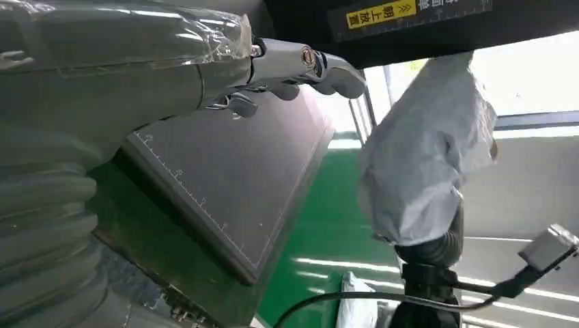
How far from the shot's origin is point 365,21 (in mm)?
394

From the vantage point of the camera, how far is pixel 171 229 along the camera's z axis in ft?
1.077

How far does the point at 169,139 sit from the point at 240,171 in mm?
115

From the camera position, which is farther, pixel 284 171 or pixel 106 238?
pixel 284 171

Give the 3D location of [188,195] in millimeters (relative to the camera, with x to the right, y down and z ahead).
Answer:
(-111, 32, 309)

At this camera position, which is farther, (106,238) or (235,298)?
(235,298)

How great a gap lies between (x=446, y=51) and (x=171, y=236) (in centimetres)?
41.2

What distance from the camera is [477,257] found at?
120.25 inches

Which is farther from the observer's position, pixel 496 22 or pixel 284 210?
pixel 284 210

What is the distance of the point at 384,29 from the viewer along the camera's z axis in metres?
0.390

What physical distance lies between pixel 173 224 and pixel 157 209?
1.09 inches

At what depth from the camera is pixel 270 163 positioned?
0.450 m

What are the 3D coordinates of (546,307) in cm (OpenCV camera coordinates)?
(237.2, 134.0, 271.5)

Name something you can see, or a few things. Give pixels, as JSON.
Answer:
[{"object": "parcel", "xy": [423, 157]}]

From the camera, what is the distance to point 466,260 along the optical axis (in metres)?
3.089

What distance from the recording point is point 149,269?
0.311 meters

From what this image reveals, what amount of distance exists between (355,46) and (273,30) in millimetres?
129

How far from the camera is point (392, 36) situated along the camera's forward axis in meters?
0.394
